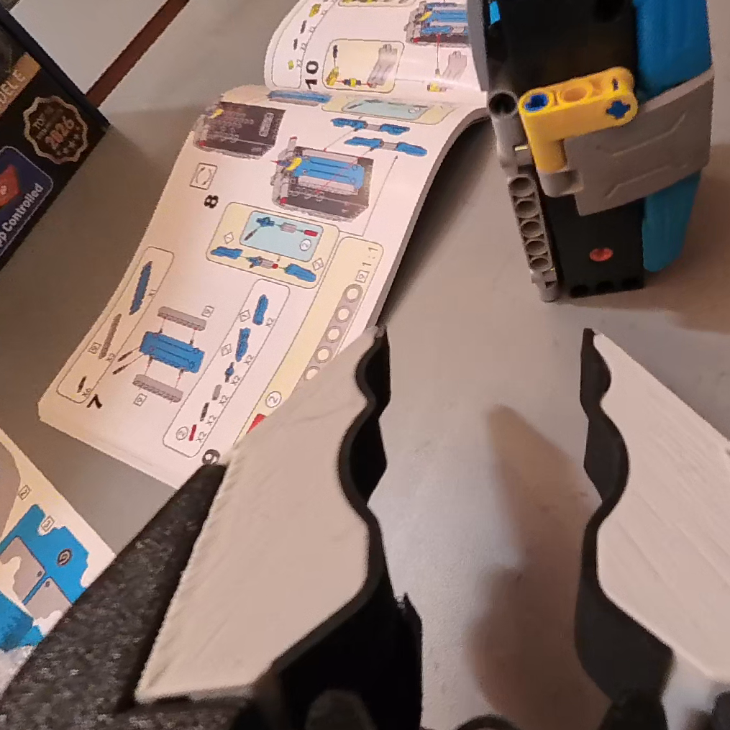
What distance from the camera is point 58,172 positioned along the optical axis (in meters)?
0.343

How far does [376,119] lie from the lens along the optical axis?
23.9 centimetres

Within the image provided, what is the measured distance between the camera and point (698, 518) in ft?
0.236

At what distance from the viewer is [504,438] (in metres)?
0.170

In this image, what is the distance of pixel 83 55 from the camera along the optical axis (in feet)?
1.355

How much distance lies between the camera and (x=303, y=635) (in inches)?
2.69

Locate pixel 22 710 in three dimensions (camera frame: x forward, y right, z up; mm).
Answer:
(67, -33, -36)

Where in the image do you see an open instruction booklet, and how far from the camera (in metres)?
(289, 221), 0.241 metres

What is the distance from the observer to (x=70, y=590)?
0.220m

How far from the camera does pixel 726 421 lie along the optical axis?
0.140 metres

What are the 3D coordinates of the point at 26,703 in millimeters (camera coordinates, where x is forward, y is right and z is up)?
(68, -33, -35)
